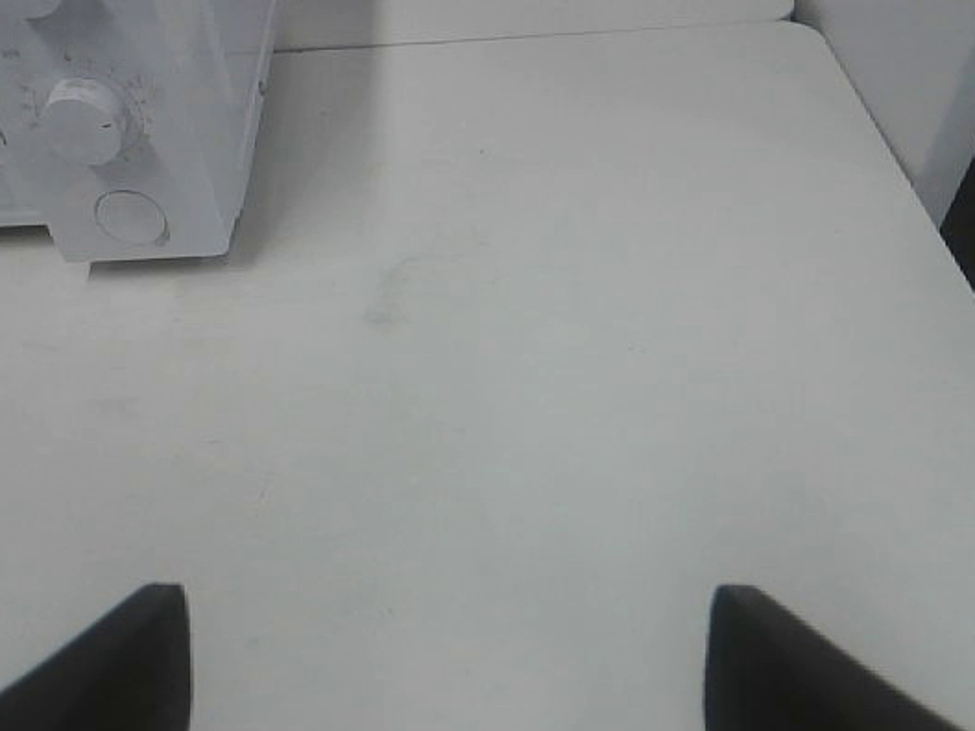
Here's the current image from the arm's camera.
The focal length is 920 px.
The remaining forward travel before the fingers are even with the round button seen at (x=128, y=216) is 40.0 centimeters.
The left-right offset of the round white knob seen at (x=87, y=124) with respect to the end effector is 16.2 centimeters left.
Relative to the gripper, the round button seen at (x=128, y=216) is on the left.
In the eye-in-hand camera, the up/down gap between the gripper's aim and the round white knob seen at (x=87, y=124) is 4.1 centimeters up.
Measured from the camera, the round white knob seen at (x=87, y=124) is 43.2 centimeters away.
